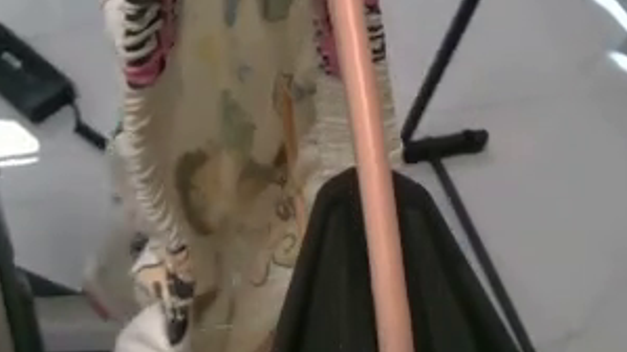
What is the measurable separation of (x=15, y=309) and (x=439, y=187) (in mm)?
1033

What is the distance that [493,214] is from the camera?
4.226 feet

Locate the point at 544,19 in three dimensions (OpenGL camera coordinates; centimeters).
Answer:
(54.6, 36.8, -160.7)

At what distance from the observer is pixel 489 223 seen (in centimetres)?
127.7

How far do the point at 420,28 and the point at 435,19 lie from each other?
5.0 centimetres

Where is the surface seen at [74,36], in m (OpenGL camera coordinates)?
(-0.461, 0.269, -1.312)

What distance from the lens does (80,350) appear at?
773 millimetres

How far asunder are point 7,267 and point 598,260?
3.821 feet

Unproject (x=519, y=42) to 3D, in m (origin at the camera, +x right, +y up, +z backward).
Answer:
(0.470, 0.303, -1.552)

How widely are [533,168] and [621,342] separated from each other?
375mm

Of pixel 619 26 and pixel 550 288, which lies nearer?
pixel 550 288

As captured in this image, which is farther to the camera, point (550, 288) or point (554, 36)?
point (554, 36)

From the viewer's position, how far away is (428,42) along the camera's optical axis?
1.496m

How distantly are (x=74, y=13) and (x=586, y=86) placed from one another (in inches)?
43.37

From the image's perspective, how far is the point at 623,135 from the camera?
1.453 meters

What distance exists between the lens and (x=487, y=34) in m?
1.551

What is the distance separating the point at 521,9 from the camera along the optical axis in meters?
1.613

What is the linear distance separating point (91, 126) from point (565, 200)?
916 mm

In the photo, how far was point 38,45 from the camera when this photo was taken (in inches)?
50.76

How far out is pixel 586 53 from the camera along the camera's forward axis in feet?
5.151
